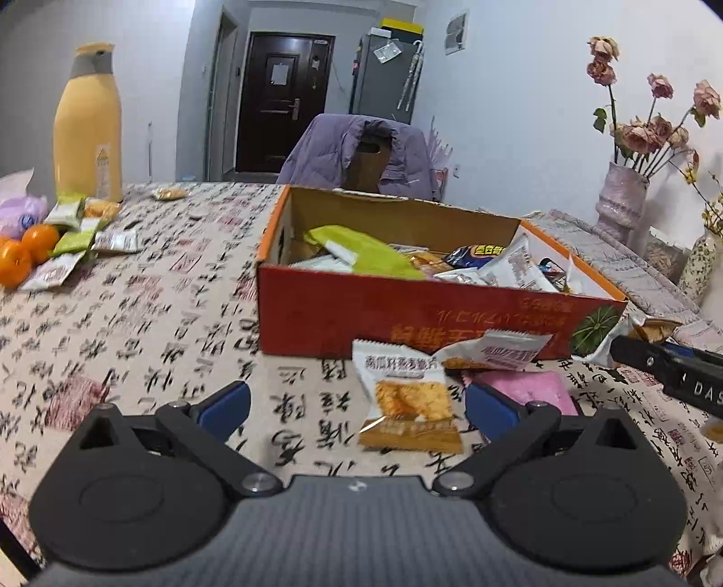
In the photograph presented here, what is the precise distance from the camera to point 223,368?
0.690ft

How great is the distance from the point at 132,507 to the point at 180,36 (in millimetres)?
2996

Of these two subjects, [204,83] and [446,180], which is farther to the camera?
[204,83]

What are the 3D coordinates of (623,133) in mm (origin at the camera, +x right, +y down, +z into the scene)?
(572, -362, 490)

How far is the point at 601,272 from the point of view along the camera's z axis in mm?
524

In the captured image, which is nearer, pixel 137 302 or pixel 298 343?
pixel 298 343

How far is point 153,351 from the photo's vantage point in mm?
209

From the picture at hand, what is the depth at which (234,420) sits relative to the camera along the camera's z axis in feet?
0.389

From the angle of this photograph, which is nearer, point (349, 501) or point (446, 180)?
point (349, 501)

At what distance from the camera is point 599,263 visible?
21.89 inches

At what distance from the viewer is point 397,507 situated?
5.2cm

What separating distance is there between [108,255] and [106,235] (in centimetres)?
3.8

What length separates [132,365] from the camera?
19.2 cm

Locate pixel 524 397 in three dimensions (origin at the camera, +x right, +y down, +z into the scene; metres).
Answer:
(0.108, 0.063, 0.196)

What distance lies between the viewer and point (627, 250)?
614 mm

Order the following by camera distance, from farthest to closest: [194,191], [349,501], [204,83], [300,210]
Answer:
1. [204,83]
2. [194,191]
3. [300,210]
4. [349,501]

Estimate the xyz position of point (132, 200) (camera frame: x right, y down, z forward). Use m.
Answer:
(-0.424, -0.189, 0.509)

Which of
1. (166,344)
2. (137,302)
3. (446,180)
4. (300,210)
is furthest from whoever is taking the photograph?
(446,180)

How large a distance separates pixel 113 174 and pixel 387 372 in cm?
57.7

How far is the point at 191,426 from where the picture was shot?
0.254 feet

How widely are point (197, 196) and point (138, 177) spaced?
2.430 m

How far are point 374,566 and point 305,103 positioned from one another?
4.924m

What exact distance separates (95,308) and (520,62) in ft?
5.875
